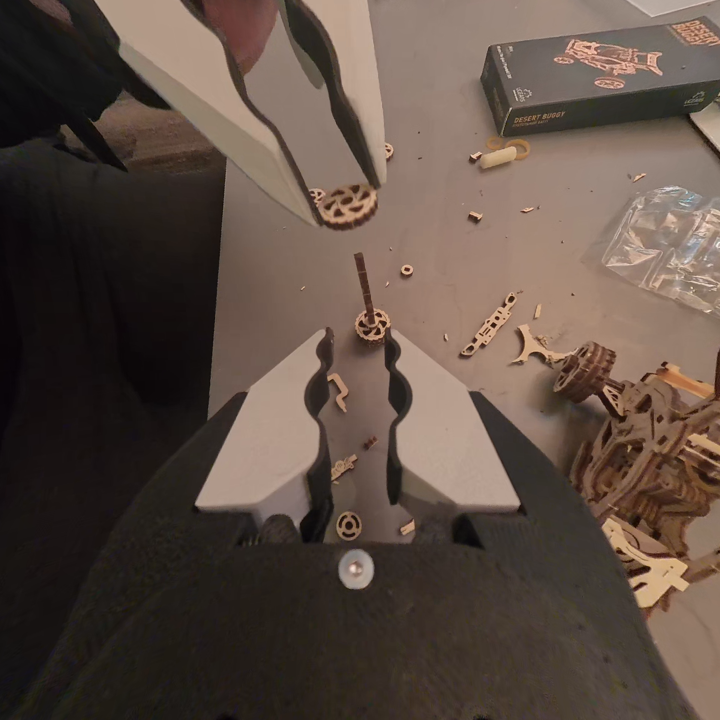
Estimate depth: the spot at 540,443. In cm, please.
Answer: 16.4 cm from the camera.
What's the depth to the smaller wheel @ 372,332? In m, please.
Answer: Estimated at 0.180 m.
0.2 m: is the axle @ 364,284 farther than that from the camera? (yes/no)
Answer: No.
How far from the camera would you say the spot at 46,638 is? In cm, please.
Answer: It's about 17.0 cm away.
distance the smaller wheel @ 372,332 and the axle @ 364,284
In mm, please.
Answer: Approximately 43 mm.
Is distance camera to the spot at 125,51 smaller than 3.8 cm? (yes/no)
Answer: No.
